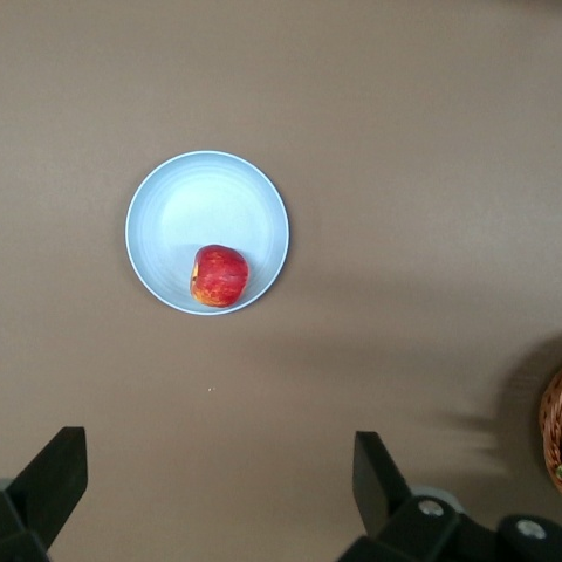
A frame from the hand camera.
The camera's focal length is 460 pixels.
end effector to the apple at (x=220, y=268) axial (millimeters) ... 348
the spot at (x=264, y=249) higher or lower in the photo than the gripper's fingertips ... higher
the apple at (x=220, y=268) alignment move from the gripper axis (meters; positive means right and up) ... -0.022, 0.051
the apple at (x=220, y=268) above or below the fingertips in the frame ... above
